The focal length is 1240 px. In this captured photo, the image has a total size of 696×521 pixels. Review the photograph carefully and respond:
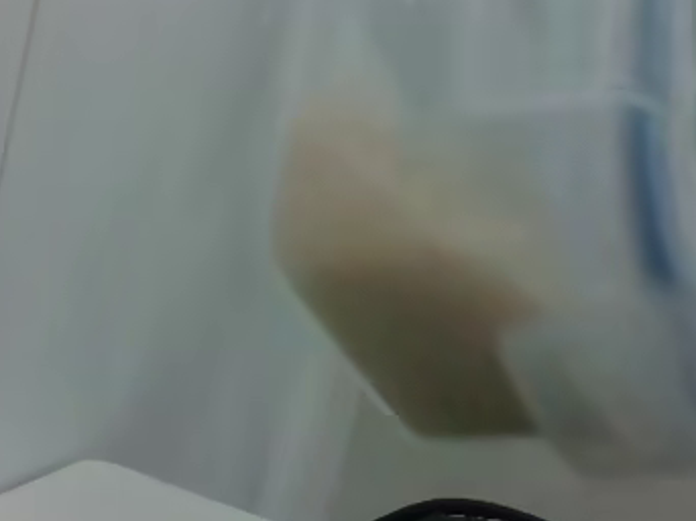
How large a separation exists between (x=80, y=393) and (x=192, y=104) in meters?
0.22

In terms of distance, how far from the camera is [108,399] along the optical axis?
0.89 m

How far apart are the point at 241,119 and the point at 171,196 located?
11.3 cm

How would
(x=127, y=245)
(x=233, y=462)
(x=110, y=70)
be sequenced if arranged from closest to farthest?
1. (x=110, y=70)
2. (x=127, y=245)
3. (x=233, y=462)

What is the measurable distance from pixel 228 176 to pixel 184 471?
0.29 metres

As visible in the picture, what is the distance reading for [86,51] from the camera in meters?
0.70

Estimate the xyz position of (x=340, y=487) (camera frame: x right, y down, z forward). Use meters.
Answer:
(-0.010, 0.325, 1.763)

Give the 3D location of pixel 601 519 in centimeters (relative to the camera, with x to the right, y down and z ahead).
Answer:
(33.4, 34.4, 165.9)

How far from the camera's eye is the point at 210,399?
43.62 inches

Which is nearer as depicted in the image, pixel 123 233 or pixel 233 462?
pixel 123 233

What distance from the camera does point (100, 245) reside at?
792 mm

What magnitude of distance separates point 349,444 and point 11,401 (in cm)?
104.9

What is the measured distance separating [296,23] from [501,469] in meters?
0.86

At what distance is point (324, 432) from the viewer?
5.229ft

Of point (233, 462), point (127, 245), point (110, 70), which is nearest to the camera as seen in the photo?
point (110, 70)

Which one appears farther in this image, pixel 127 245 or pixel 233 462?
pixel 233 462

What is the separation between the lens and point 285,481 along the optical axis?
57.91 inches

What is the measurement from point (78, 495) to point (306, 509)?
851 millimetres

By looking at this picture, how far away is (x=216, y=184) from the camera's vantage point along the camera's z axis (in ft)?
3.15

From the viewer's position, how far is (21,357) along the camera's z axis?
28.97 inches

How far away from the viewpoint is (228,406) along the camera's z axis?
1.17 m

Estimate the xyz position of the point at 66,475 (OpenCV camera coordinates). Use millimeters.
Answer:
(-194, 148, 840)
